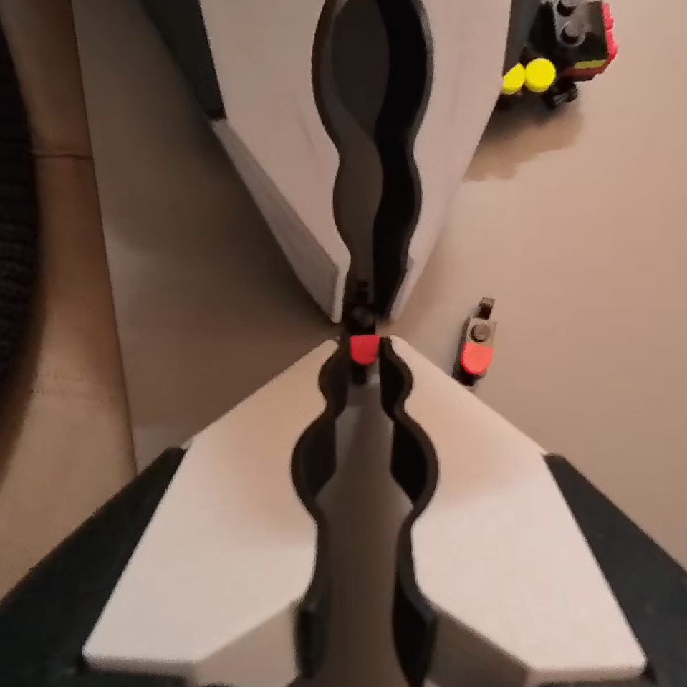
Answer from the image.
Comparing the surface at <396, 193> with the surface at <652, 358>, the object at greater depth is the surface at <652, 358>.
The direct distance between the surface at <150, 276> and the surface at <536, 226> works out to 0.11 m.
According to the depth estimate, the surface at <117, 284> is 0.17 m from the camera.
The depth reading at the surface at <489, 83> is 0.13 m.
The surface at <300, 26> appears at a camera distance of 0.11 m.
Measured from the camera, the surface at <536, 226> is 0.17 m away.
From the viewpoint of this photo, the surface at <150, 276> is 0.17 m away.
